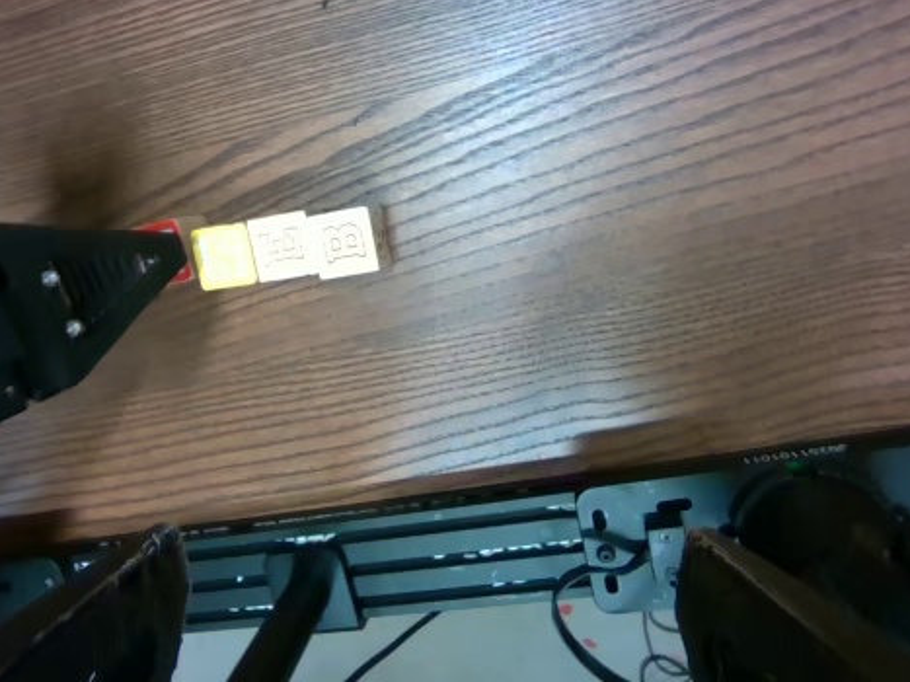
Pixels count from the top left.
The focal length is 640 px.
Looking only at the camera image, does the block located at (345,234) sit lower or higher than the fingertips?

higher

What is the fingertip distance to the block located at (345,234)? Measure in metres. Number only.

0.216

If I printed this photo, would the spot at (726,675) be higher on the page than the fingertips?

no

